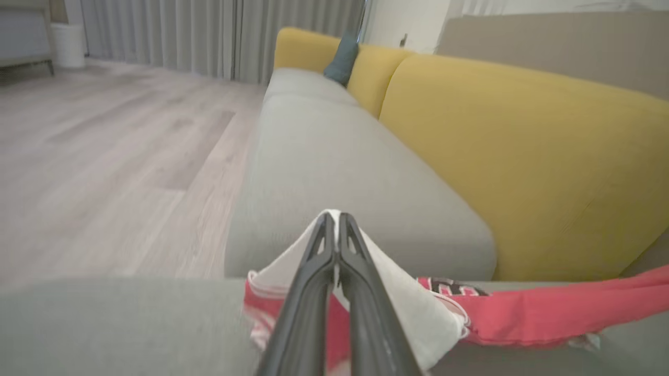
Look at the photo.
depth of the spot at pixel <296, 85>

150.2 cm

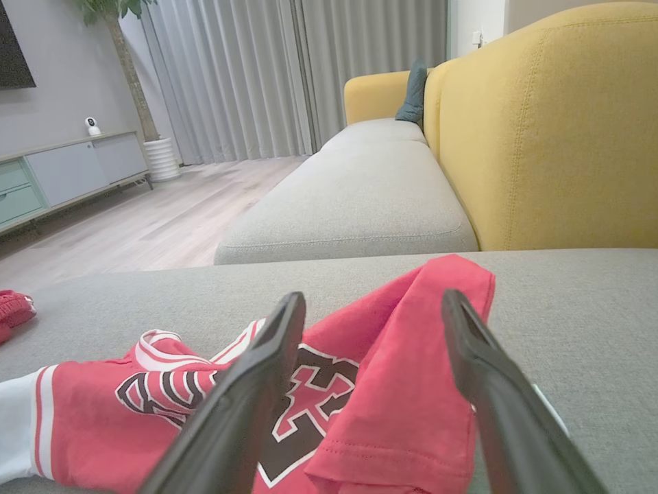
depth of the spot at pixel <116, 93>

334.4 cm

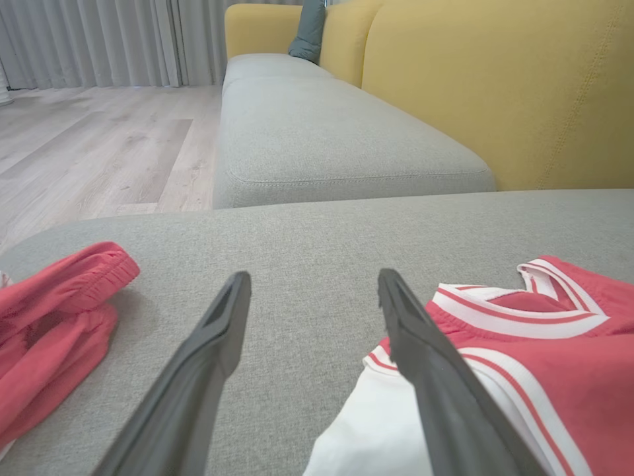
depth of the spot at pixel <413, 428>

12.9 cm

